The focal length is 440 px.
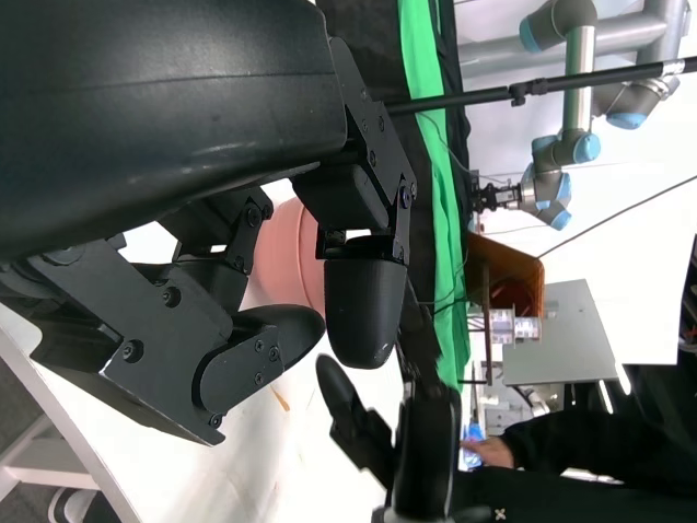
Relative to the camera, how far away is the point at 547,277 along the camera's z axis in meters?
2.26

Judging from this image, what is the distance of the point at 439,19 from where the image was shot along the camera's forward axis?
3.486ft

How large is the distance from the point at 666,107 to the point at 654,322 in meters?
1.09

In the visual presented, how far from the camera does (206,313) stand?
0.316 feet

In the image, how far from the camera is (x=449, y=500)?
0.846 ft

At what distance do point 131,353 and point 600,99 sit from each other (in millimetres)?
1812

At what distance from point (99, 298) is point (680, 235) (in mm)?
2484

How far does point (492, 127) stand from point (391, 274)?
6.308 feet

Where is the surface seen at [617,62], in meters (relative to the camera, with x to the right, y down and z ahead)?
(0.981, -0.725, 1.550)

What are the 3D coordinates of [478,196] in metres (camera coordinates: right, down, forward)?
(0.417, -0.209, 1.384)

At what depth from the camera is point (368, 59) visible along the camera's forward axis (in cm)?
81.9

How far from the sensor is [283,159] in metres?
0.08

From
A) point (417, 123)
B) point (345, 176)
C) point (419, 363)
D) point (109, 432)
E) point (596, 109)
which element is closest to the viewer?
point (345, 176)

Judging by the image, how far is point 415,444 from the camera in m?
0.26

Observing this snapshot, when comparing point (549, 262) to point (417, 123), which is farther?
point (549, 262)

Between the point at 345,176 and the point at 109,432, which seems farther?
the point at 109,432

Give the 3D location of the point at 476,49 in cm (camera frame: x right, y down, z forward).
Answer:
(46.0, -76.2, 154.3)

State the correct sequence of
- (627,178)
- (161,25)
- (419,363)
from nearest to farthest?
(161,25)
(419,363)
(627,178)

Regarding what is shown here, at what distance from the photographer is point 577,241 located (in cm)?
213.3

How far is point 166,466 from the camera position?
0.26 meters

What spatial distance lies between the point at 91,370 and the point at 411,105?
2.753ft

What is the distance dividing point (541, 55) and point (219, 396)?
171.1 centimetres

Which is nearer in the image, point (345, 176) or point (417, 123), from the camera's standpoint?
point (345, 176)
